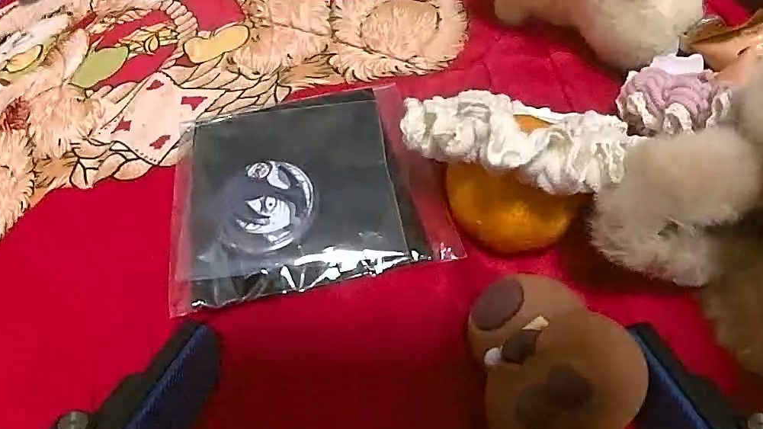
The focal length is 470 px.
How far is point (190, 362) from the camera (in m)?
0.09
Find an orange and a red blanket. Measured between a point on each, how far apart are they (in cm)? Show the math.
Orange: at (508, 206), depth: about 11.6 cm
Red blanket: at (340, 427), depth: about 9.4 cm
Difference across the image: about 6.4 cm
Depth difference = 11.6 - 9.4 = 2.2 cm
Distance = sqrt(difference across the image^2 + depth difference^2) = sqrt(6.4^2 + 2.2^2) = 6.8 cm
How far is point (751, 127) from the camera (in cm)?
8.2
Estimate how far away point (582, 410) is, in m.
0.07
